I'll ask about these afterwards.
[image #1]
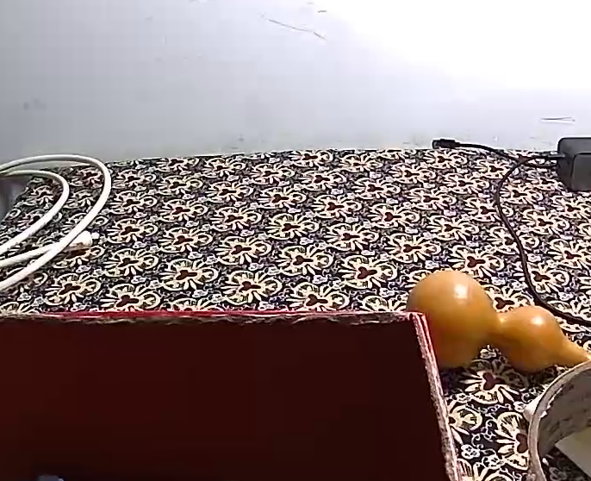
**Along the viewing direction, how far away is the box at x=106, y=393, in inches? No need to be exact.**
Roughly 10 inches.

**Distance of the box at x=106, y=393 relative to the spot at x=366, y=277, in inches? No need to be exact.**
Roughly 10 inches.

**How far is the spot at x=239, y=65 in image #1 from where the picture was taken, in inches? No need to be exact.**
Roughly 24 inches.

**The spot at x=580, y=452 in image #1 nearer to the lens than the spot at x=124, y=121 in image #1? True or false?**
True.

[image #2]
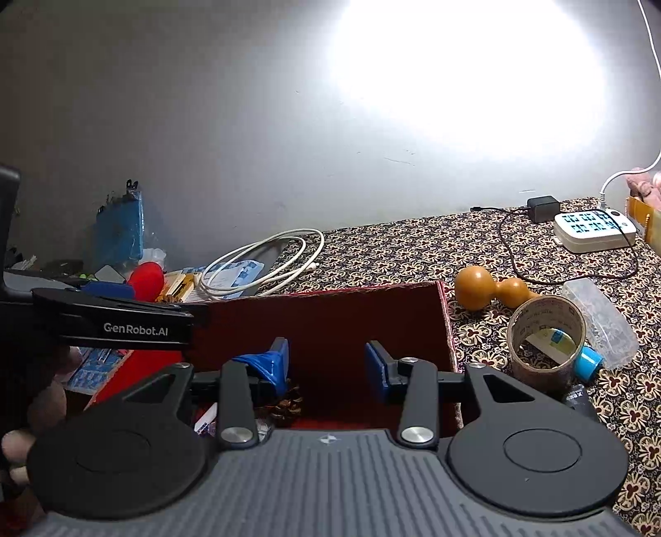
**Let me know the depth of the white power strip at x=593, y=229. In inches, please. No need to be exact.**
Roughly 15 inches.

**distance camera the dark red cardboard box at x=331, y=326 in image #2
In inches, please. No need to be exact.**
Roughly 11 inches.

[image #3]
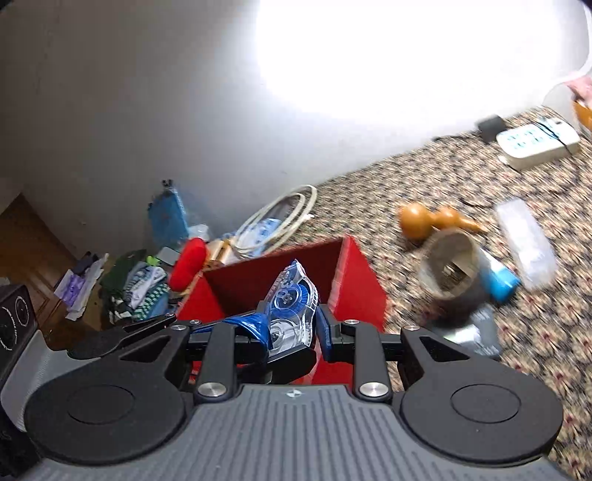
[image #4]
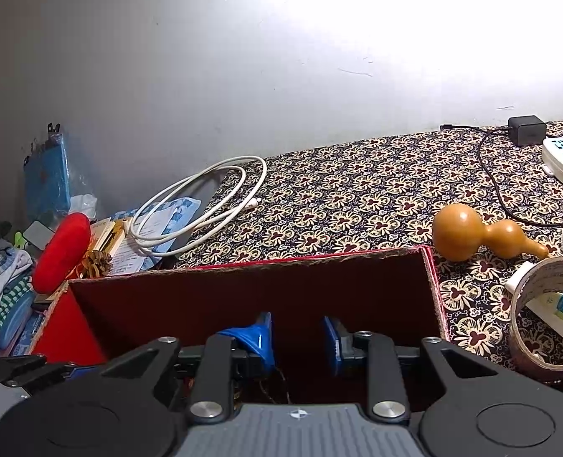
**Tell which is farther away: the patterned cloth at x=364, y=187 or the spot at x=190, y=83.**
The spot at x=190, y=83.

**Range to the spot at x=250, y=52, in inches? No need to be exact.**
Roughly 19 inches.

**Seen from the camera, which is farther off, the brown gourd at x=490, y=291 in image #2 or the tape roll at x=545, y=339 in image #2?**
The brown gourd.

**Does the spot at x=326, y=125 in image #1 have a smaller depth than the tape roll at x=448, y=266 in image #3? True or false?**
False.

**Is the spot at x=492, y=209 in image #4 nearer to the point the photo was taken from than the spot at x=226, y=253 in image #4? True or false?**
True.

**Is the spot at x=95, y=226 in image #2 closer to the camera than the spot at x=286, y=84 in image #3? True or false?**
False.

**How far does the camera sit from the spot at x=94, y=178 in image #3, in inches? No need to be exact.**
Roughly 41 inches.

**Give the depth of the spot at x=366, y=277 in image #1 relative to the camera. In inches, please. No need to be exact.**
Roughly 18 inches.

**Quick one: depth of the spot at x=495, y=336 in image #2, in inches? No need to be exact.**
Roughly 13 inches.

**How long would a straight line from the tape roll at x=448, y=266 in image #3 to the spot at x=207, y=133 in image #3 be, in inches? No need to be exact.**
Roughly 29 inches.

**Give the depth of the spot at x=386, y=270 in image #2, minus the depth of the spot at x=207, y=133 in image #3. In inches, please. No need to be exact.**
-10 inches.

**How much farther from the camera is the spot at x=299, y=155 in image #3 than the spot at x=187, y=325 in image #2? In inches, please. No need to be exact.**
22 inches.

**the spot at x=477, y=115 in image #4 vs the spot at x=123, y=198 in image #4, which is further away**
The spot at x=123, y=198 in image #4.

